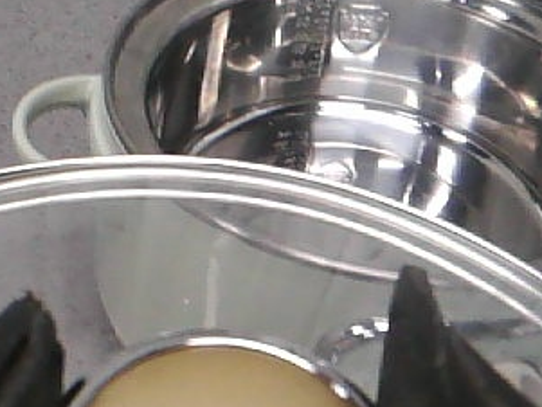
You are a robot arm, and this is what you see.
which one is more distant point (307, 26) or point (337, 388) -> That's point (307, 26).
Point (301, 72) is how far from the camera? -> 47 centimetres, roughly.
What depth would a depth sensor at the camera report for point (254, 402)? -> Roughly 10 centimetres from the viewpoint.
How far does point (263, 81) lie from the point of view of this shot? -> 46 centimetres or so.
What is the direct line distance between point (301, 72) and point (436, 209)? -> Somewhere around 10 centimetres.
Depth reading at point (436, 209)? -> About 45 centimetres.
